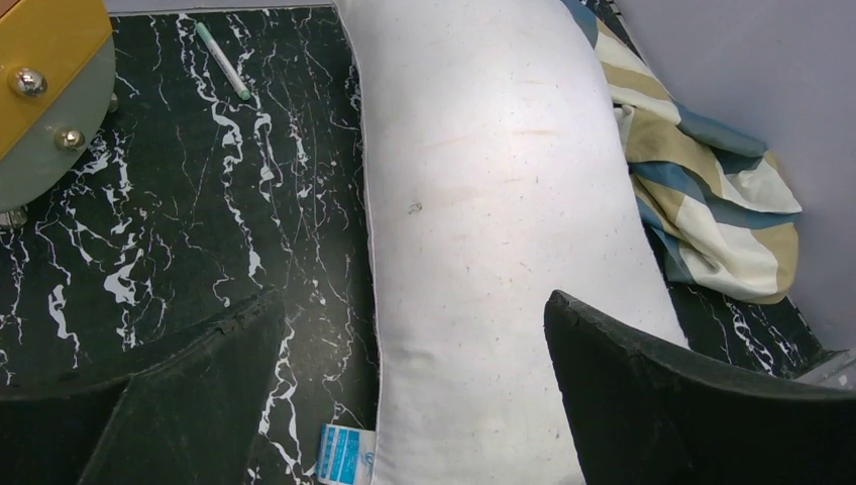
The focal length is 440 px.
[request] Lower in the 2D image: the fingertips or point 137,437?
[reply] Point 137,437.
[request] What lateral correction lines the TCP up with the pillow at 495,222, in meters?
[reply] Right by 0.062 m.
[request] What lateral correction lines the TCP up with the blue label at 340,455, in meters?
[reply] Left by 0.069 m.
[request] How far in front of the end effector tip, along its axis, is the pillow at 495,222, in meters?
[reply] 0.158 m.
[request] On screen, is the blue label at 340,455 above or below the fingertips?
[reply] Below.
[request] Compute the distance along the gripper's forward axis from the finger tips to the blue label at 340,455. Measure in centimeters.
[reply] 2.3 cm.
